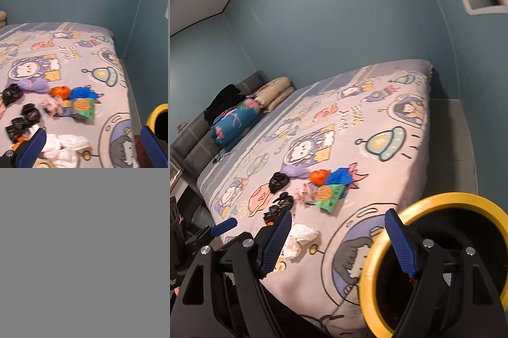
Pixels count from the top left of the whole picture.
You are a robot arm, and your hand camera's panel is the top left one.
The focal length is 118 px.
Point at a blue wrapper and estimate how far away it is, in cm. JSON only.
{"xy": [81, 93], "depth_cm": 38.7}
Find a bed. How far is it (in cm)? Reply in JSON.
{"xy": [74, 45], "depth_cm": 72.5}
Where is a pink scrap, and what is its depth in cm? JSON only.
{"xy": [52, 106], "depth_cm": 31.2}
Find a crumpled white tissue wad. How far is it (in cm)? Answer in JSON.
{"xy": [66, 149], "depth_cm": 23.3}
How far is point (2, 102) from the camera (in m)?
0.329
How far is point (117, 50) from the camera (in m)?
1.733
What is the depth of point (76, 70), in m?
0.529
